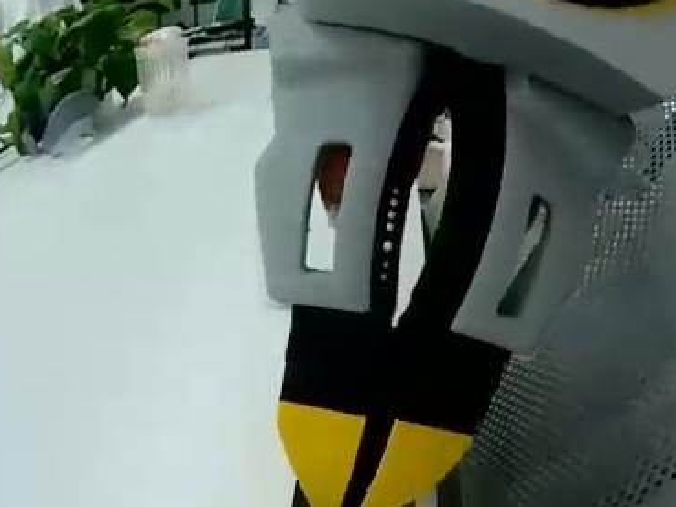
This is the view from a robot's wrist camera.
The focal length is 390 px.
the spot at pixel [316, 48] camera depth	7.2 centimeters
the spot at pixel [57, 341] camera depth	17.5 centimeters
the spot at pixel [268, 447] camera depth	13.3 centimeters
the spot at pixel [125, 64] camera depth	54.3 centimeters
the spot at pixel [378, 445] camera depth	8.7 centimeters
